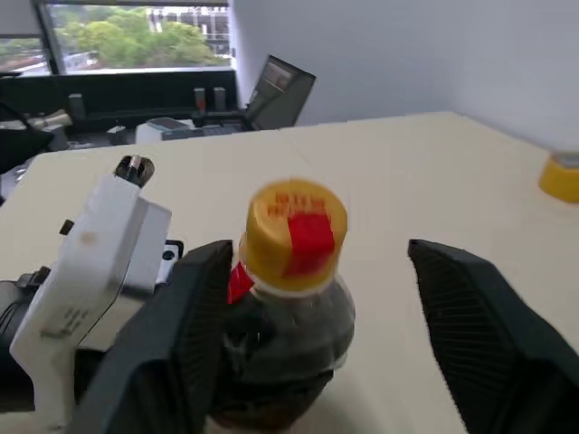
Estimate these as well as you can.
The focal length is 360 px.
the yellow cap at (294, 232) ↔ the bottle at (292, 306) distance	3 cm
the surface at (538, 390) ↔ the surface at (577, 332) distance	28 cm
the surface at (436, 261) ↔ the surface at (44, 292) distance	10 cm
the surface at (90, 217) ↔ the surface at (458, 118) distance	81 cm
the surface at (577, 332) farther than the yellow cap at (294, 232) by	17 cm
closest between the surface at (436, 261) and the bottle at (292, 306)	The surface at (436, 261)
camera range to the surface at (538, 390)	6 cm
